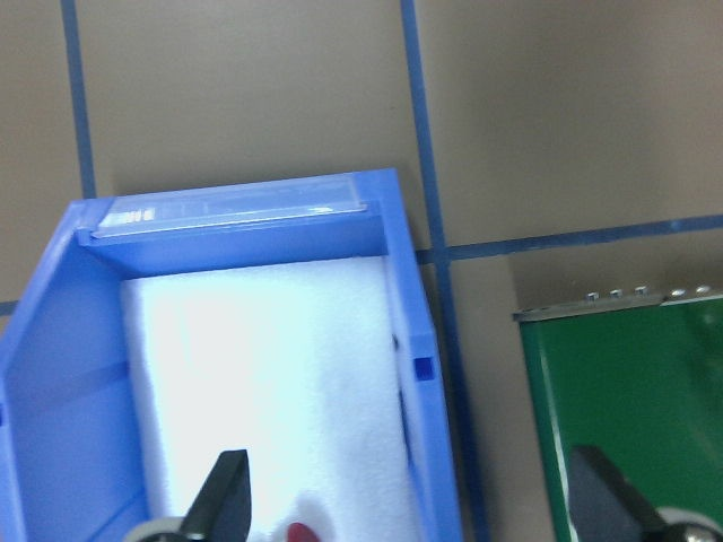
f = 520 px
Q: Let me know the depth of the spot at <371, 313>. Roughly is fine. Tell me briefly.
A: The range from the camera to the spot at <371, 313> is 34 cm.
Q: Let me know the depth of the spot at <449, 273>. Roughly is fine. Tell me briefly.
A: The range from the camera to the spot at <449, 273> is 37 cm.
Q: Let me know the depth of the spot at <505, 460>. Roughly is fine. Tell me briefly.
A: The range from the camera to the spot at <505, 460> is 36 cm.
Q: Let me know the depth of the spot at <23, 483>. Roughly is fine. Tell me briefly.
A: The range from the camera to the spot at <23, 483> is 24 cm.
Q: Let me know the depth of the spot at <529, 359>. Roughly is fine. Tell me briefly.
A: The range from the camera to the spot at <529, 359> is 30 cm.
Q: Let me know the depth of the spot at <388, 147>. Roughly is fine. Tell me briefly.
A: The range from the camera to the spot at <388, 147> is 37 cm.
